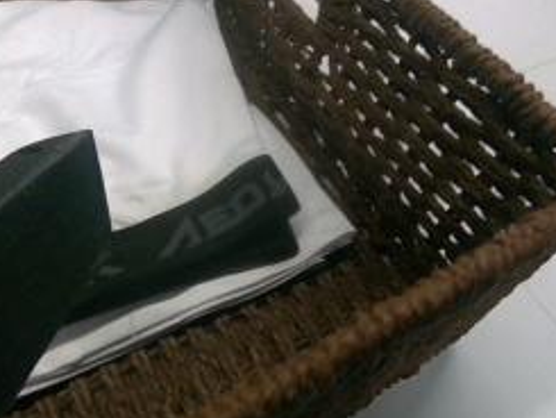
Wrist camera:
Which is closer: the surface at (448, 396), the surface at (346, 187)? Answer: surface at (448, 396)
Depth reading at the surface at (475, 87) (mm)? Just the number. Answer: 154
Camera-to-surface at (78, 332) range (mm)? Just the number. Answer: 198
